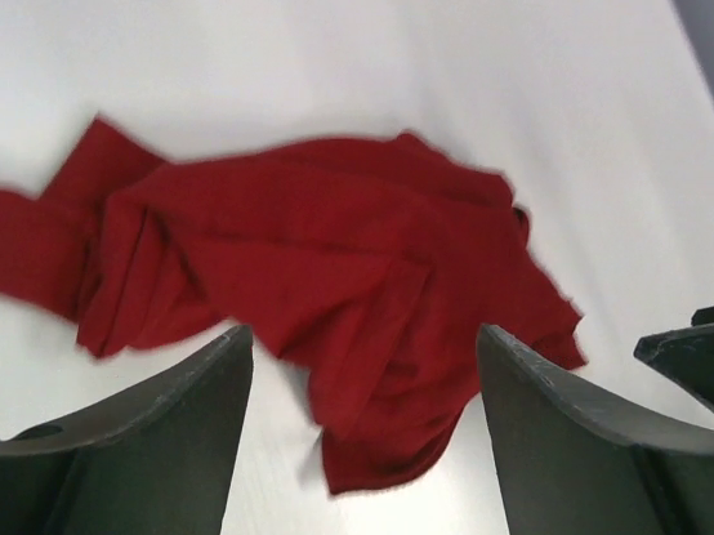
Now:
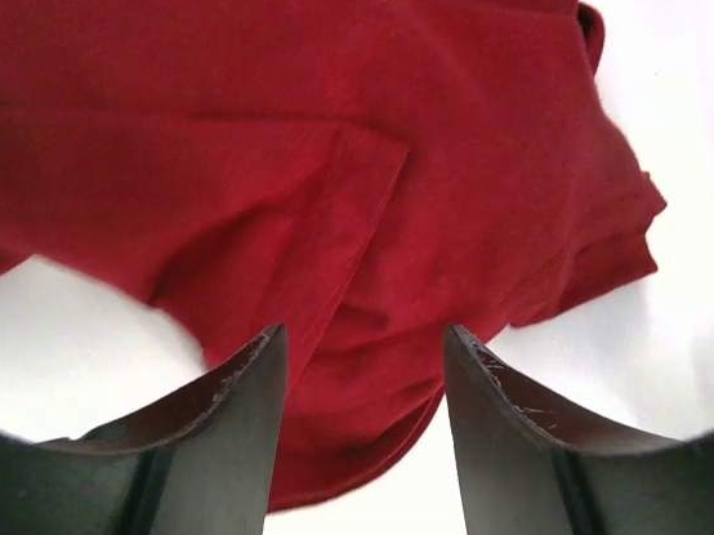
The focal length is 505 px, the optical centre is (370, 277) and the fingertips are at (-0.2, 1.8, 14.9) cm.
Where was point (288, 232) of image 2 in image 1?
[362, 315]
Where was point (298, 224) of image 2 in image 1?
[368, 310]
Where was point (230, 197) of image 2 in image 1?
[333, 293]
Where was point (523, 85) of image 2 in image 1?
[488, 244]
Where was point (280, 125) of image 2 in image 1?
[362, 256]
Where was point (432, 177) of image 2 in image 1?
[441, 286]
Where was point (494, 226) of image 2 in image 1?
[476, 316]
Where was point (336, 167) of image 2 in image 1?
[391, 278]
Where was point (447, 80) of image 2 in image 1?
[448, 239]
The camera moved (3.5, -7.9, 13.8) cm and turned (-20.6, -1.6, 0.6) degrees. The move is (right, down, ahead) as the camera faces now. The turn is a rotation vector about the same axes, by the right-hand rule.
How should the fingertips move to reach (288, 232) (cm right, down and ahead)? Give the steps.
Same point in image 1: (362, 315)
Lens distortion: small
Corrected for the turn = (362, 315) rotated by (20.6, 1.6, -0.6) degrees = (376, 129)
Shift in y = 129 - 232 = -103 px
Pixels from centre = 129 - 277 = -148 px
Depth = (focal length * move down - pixels from centre * move ahead) / shift = (505 * (-7.9) - (-148) * 13.8) / (-103) = (-3989.5 - (-2042.4)) / (-103) = -1947.1 / (-103) = 18.9 cm
Right of the camera = (x - centre x) * depth / focal length = (288 - 370) * 18.9 / 505 = -3.1 cm
Down from the camera = (y - centre y) * depth / focal length = (232 - 277) * 18.9 / 505 = -1.7 cm
From the fingertips = (right, down, depth) - fingertips = (-3.1, -1.7, 18.9) - (-0.2, 1.8, 14.9) = (-2.9, -3.5, 4.0) cm
Between the fingers? no
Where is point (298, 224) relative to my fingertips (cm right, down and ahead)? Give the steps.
Same point in image 1: (368, 310)
Lens distortion: small
Corrected for the turn = (368, 310) rotated by (20.6, 1.6, -0.6) degrees = (382, 124)
Shift in y = 124 - 224 = -100 px
Pixels from centre = 124 - 277 = -153 px
Depth = (focal length * move down - pixels from centre * move ahead) / shift = (505 * (-7.9) - (-153) * 13.8) / (-100) = (-3989.5 - (-2111.4)) / (-100) = -1878.1 / (-100) = 18.8 cm
Right of the camera = (x - centre x) * depth / focal length = (298 - 370) * 18.8 / 505 = -2.7 cm
Down from the camera = (y - centre y) * depth / focal length = (224 - 277) * 18.8 / 505 = -2.0 cm
From the fingertips = (right, down, depth) - fingertips = (-2.7, -2.0, 18.8) - (-0.2, 1.8, 14.9) = (-2.5, -3.8, 3.9) cm
Between the fingers? no
